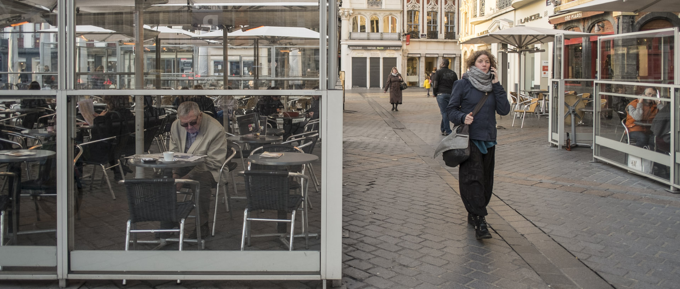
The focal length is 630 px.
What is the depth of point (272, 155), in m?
4.695
